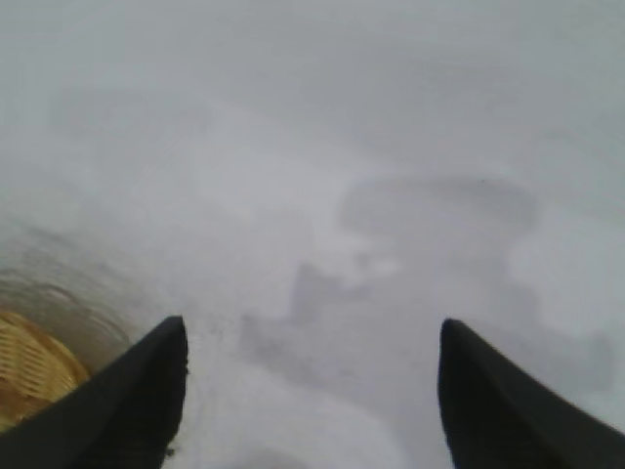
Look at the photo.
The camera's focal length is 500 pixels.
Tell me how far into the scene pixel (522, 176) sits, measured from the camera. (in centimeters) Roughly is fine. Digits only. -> 23
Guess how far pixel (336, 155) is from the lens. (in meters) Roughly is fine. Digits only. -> 0.25
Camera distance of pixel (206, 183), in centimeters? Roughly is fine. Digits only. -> 26
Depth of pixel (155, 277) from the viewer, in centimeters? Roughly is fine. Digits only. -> 26
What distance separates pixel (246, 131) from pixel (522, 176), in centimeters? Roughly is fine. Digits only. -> 14
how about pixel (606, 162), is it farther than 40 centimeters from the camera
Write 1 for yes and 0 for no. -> 0
